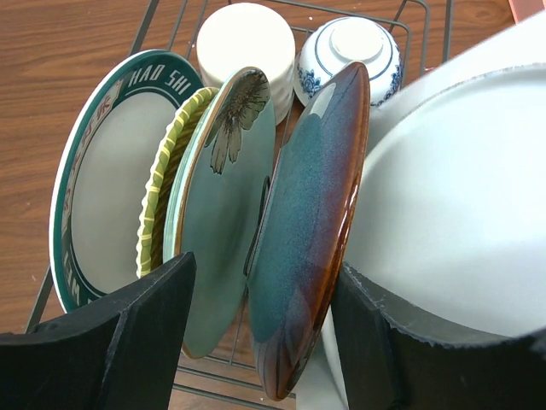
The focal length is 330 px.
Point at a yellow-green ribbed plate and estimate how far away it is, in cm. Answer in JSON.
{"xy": [173, 144], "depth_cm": 16.2}
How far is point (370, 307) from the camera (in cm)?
8.8
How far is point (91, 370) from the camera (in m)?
0.065
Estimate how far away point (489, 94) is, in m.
0.144
